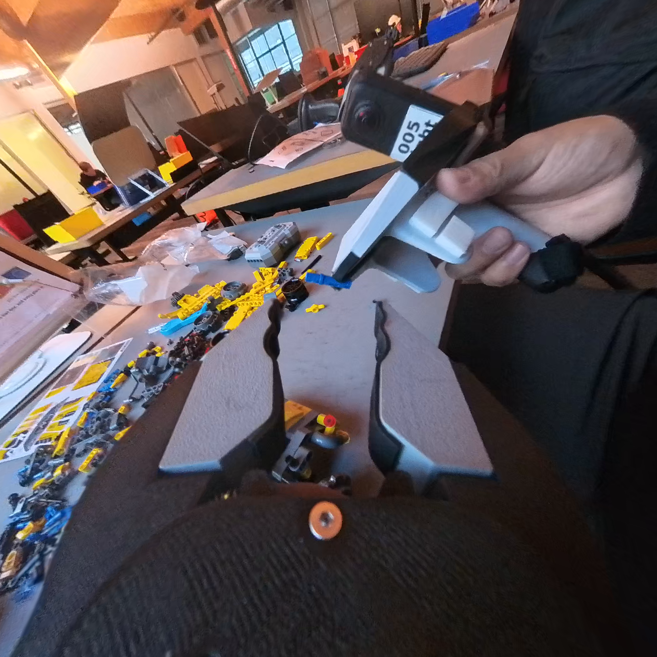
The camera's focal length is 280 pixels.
> Of the spot at column 117, row 298 and the spot at column 655, row 197, which is a longer way from the camera?
The spot at column 117, row 298
> i need the depth for the blue pin at pixel column 327, row 280
Report lengths in centimeters.
13.9 cm
> Report the point-to-point distance between the spot at column 117, row 298 and the blue pin at pixel column 327, row 280. Report lengths in centimeters.
46.8 cm
